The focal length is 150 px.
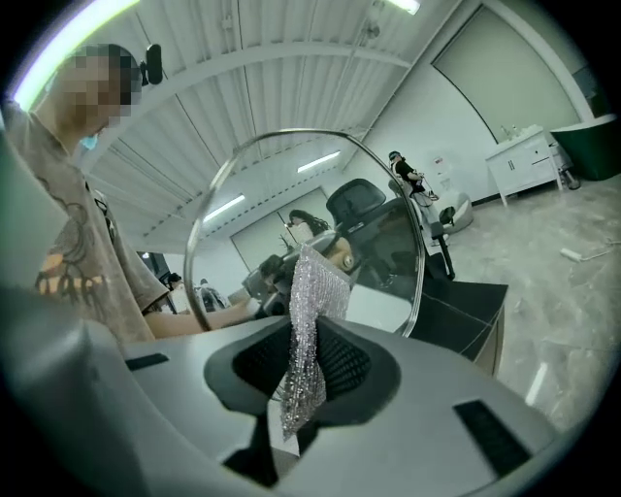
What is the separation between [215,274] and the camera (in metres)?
4.273

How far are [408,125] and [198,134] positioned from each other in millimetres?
3734

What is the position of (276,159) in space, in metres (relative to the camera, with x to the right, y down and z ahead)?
(-0.664, -1.759, 2.709)

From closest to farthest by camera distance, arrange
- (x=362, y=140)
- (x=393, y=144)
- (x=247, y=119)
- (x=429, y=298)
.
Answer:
1. (x=429, y=298)
2. (x=247, y=119)
3. (x=393, y=144)
4. (x=362, y=140)

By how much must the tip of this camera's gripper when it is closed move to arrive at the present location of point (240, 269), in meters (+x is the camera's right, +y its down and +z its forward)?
(-2.182, 0.697, 4.312)

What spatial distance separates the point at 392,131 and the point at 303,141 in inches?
81.45

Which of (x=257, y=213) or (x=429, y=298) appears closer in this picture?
(x=429, y=298)

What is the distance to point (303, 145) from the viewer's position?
9.243 ft

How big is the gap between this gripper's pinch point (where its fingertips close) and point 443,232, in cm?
99.9

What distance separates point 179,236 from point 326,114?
4.356 meters

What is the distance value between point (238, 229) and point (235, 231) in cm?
11.4

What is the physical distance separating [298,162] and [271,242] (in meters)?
2.514

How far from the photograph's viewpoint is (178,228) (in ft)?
8.917

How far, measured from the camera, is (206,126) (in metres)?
1.290

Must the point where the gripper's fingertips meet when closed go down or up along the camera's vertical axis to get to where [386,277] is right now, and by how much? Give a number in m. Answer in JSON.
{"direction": "down", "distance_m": 0.067}

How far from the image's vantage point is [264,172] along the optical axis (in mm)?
2731

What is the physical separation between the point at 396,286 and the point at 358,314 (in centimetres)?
16.5

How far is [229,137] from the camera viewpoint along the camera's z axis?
1675 mm

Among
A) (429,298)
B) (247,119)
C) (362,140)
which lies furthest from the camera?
(362,140)

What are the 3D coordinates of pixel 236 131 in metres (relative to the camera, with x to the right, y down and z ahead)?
(-1.027, -1.625, 1.648)

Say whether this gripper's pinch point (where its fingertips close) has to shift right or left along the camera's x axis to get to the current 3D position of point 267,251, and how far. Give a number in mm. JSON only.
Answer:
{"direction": "left", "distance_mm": 1322}

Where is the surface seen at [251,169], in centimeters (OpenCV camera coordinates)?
(-112.1, -151.1, 260.3)

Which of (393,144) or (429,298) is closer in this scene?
(429,298)

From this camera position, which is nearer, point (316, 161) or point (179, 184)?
point (179, 184)

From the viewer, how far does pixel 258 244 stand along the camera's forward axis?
4.594 metres

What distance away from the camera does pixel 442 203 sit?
2.012 metres

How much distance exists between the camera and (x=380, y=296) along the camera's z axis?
0.469 metres
